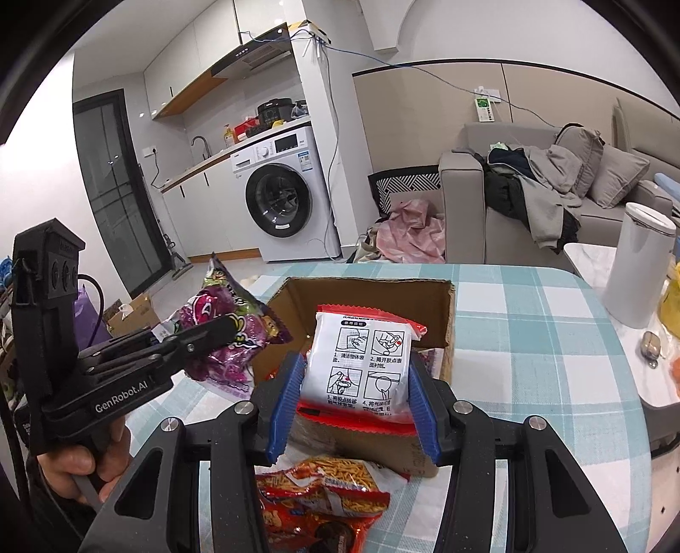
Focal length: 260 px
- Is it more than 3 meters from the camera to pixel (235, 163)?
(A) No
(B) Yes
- A
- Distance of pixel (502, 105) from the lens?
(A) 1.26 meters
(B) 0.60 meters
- A
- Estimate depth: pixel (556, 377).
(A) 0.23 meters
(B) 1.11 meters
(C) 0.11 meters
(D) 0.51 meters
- A
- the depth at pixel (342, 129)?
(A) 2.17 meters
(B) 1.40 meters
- B
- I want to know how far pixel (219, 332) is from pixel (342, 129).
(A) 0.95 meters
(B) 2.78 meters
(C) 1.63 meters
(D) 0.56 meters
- C
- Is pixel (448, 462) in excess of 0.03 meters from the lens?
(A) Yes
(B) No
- A
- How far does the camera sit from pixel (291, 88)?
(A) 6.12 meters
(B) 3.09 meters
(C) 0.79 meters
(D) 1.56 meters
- D
